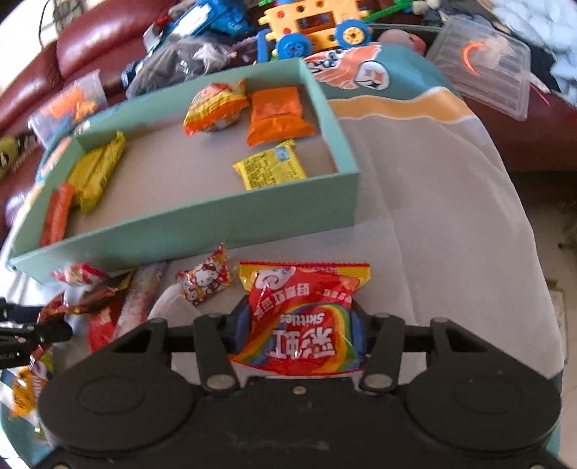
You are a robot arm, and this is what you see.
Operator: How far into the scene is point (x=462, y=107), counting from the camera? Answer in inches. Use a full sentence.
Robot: Point (x=462, y=107) lies at roughly 11.1 in from the camera.
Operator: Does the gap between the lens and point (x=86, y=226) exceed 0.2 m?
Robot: Yes.
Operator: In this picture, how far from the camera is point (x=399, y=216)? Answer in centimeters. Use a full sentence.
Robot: In this image, the depth of point (x=399, y=216) is roughly 21.4 cm.
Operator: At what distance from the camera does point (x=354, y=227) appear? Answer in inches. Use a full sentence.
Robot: Point (x=354, y=227) sits 8.4 in from the camera.
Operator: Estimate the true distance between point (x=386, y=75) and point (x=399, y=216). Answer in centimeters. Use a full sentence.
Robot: Measured in 3D, the distance from point (x=386, y=75) to point (x=399, y=216) is 26.2 cm.
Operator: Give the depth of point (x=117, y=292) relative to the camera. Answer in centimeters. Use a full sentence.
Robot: The depth of point (x=117, y=292) is 17.9 cm.
